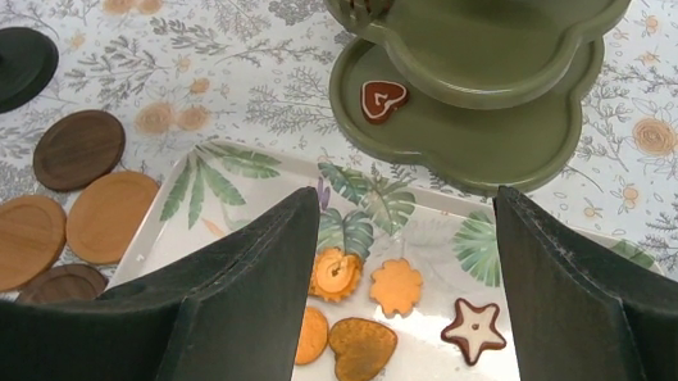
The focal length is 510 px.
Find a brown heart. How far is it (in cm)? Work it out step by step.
Location: (363, 345)
Edges: (329, 338), (383, 365)
Size in the image = √((383 − 329)² + (365 − 338)²) = 60 px
Physical size ≈ 4.6 cm
Distance = focal length × physical size ÷ size in the image = 510 × 4.6 ÷ 60 = 39.1 cm
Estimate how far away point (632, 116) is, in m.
0.49
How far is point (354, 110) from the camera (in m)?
0.50
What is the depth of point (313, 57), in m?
0.54
